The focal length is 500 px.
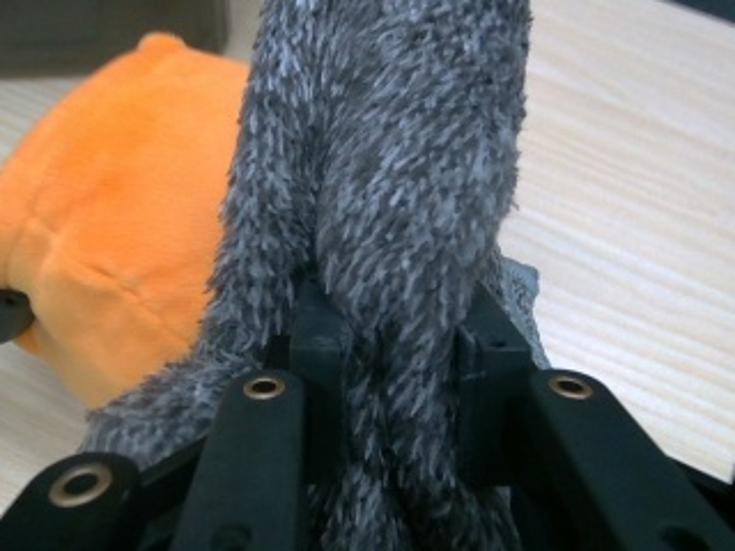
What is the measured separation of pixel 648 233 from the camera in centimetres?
26.6

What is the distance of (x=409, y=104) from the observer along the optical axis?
8.5cm

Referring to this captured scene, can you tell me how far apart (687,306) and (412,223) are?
0.23 m

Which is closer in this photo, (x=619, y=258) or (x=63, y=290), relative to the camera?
(x=63, y=290)

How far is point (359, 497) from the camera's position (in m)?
0.08

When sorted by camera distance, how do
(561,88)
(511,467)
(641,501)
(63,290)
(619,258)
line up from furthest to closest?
(561,88) → (619,258) → (63,290) → (511,467) → (641,501)

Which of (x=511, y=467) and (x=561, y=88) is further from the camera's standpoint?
(x=561, y=88)

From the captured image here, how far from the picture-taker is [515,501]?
76mm

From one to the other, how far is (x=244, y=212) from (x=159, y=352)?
0.04m

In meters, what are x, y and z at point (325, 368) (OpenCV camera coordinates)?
(-0.006, 0.014, 0.074)

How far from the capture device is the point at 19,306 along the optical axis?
133 millimetres

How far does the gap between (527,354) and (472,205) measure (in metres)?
0.03

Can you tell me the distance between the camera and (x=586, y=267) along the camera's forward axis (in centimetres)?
25.2

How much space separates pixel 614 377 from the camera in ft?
0.75

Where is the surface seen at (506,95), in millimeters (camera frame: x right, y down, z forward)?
(24, -31, 88)

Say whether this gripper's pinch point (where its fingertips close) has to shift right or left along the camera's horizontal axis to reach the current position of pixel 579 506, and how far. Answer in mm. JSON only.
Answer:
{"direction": "right", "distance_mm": 19}

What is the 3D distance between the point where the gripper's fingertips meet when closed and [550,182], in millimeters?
195

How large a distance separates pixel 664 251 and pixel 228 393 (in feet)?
0.85

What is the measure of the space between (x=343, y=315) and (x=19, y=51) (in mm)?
279

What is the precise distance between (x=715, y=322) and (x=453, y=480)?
229mm

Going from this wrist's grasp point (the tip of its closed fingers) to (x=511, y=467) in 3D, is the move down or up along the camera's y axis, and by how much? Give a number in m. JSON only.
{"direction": "down", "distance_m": 0.023}

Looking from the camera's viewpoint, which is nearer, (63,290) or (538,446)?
(538,446)

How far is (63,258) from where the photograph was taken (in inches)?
4.22

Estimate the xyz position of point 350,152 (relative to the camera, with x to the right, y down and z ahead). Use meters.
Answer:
(-0.003, -0.021, 0.086)

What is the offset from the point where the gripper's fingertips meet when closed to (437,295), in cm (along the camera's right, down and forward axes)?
(0.8, -0.3, -3.2)

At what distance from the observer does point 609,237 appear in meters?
0.26

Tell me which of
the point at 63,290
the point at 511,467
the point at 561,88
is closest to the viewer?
the point at 511,467
